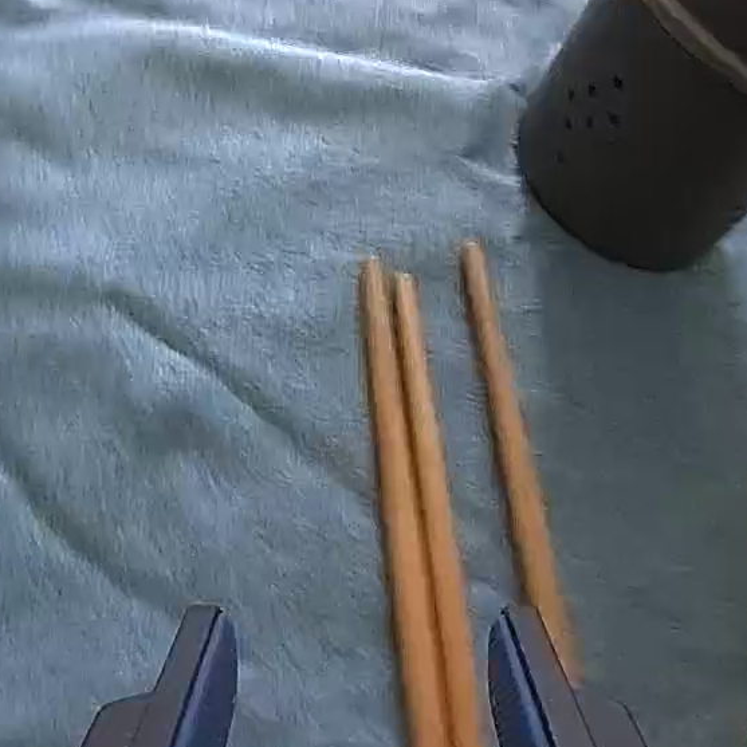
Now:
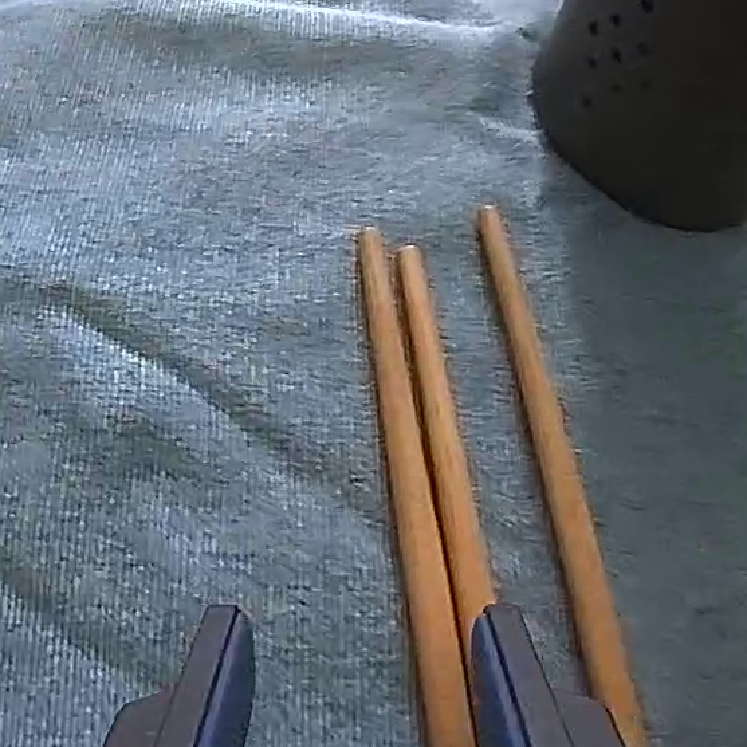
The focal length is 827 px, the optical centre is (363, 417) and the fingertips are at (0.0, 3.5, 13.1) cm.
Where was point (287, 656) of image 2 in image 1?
[290, 603]
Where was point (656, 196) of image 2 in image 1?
[616, 241]
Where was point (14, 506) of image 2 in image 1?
[69, 469]
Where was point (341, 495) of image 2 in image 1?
[339, 477]
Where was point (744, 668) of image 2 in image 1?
[669, 643]
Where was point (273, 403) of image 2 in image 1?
[287, 398]
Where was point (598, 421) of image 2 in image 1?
[554, 429]
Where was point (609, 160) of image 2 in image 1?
[578, 208]
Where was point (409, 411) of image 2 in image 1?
[398, 413]
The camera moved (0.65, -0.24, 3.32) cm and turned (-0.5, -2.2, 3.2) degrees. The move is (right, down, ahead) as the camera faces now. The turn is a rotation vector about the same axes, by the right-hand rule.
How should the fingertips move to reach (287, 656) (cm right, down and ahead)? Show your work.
In image 1: (290, 603)
Lens distortion: small
With the camera's turn undone = (290, 603) rotated by (0.5, 2.2, -3.2) degrees = (332, 598)
Disparity in y = 598 - 656 = -58 px
Pixels from centre = 598 - 417 = 181 px
Depth = (focal length · move down - pixels from centre · move ahead) / disparity = (827 · (-0.24) - 181 · 3.32) / (-58) = (-198.48 - 600.92) / (-58) = -799.4 / (-58) = 13.8 cm
Right of the camera = (x - centre x) · depth / focal length = (287 - 363) · 13.8 / 827 = -1.3 cm
Down from the camera = (y - centre y) · depth / focal length = (656 - 417) · 13.8 / 827 = 4.0 cm
From the fingertips = (right, down, depth) - fingertips = (-1.3, 4.0, 13.8) - (0.0, 3.5, 13.1) = (-1.3, 0.5, 0.7) cm
Between the fingers? maybe
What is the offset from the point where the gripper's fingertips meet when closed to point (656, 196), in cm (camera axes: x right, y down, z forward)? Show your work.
In image 1: (616, 241)
Lens distortion: too large to triangulate
Depth ≈ 18.8 cm
Right of the camera ≈ 7.2 cm
Down from the camera ≈ -5.4 cm
From the fingertips = (right, down, depth) - fingertips = (7.2, -5.4, 18.8) - (0.0, 3.5, 13.1) = (7.2, -8.9, 5.7) cm
Between the fingers? no
